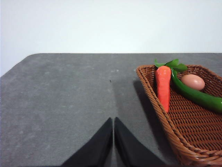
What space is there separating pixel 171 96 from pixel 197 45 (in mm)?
493

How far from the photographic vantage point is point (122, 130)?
9.8 centimetres

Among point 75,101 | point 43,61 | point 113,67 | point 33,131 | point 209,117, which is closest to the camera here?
point 33,131

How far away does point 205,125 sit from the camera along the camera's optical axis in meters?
0.304

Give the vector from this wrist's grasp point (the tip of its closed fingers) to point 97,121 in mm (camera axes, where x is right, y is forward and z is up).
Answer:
(-34, 204, -47)

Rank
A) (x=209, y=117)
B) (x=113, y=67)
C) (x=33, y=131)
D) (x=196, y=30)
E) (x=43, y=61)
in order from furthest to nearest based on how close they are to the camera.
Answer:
(x=196, y=30) > (x=43, y=61) > (x=113, y=67) > (x=209, y=117) > (x=33, y=131)

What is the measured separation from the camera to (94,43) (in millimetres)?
706

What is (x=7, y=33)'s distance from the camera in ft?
2.132

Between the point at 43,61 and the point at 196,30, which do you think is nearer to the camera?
the point at 43,61

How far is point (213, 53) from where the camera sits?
2.497 ft

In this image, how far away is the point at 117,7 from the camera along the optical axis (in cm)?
64.3

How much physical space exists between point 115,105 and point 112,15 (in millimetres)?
438

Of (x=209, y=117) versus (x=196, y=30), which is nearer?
(x=209, y=117)

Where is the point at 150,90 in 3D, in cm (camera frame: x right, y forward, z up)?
(7.4, 31.8, -1.4)

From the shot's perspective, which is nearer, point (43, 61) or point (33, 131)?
point (33, 131)

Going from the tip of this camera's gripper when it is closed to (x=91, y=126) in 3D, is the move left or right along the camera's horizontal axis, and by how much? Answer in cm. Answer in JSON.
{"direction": "left", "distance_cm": 4.4}

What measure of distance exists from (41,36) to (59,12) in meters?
0.129

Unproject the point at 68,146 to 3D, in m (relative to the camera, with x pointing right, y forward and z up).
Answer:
(-0.077, 0.269, -0.108)

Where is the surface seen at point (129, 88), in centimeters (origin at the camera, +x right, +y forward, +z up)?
(4.4, 44.8, -1.5)

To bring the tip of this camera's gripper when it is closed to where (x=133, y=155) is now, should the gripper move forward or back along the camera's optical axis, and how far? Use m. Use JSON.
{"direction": "back", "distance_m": 0.051}

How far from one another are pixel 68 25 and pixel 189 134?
598 mm

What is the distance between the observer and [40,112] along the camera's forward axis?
1.144ft

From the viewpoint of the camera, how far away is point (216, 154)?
0.185 meters

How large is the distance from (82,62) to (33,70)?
17.6 cm

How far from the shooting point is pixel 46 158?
9.82 inches

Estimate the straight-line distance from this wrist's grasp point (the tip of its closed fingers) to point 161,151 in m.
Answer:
0.182

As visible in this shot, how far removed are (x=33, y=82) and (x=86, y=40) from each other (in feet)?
1.039
